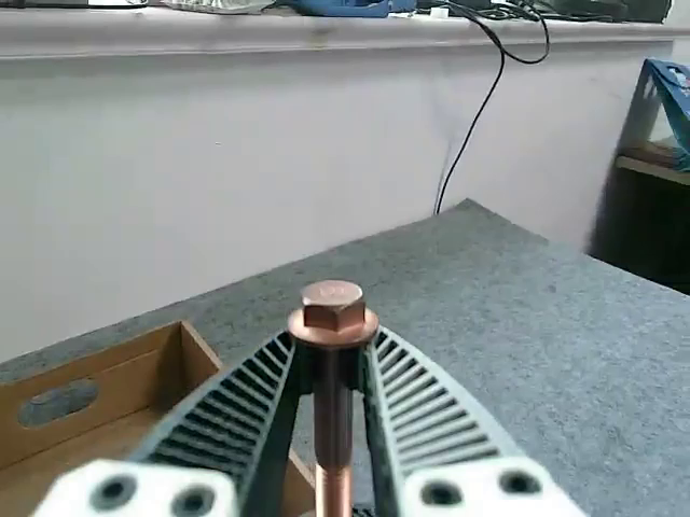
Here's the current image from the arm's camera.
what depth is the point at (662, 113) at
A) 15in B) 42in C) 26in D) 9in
B) 42in

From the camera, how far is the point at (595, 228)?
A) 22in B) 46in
B) 46in

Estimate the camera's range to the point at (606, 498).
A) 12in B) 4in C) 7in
A) 12in

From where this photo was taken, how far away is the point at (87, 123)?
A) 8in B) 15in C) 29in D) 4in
B) 15in

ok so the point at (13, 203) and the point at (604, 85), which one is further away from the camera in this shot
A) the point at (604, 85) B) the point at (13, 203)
A) the point at (604, 85)

